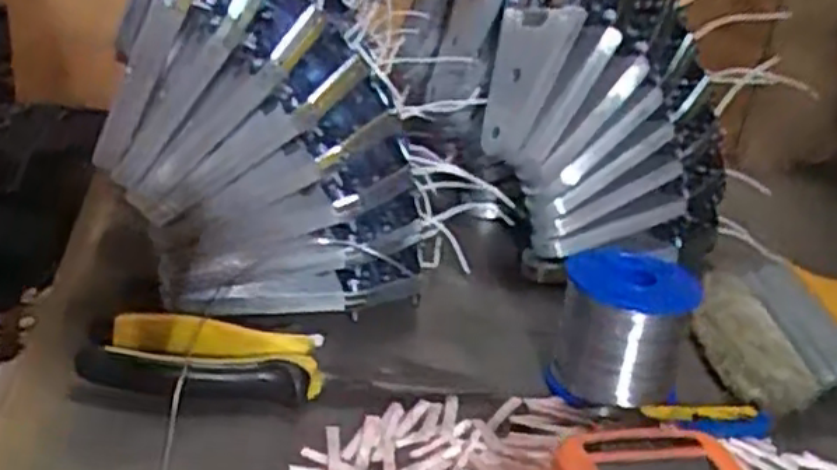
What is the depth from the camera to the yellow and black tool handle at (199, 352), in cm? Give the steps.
Opposite edges: (76, 358), (323, 372)
Physical size across the view: about 11.4 cm
Apparent size = sqrt((323 - 76)^2 + (372 - 358)^2) = 247 px
Focal length: about 870 px
Distance from the camera = focal length * physical size / apparent size = 870 * 11.4 / 247 = 40.2 cm
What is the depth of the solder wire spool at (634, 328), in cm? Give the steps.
Opposite edges: (638, 253), (613, 406)
Physical size across the view: about 7.7 cm
Apparent size = sqrt((638 - 613)^2 + (406 - 253)^2) = 155 px
Distance from the camera = focal length * physical size / apparent size = 870 * 7.7 / 155 = 43.2 cm
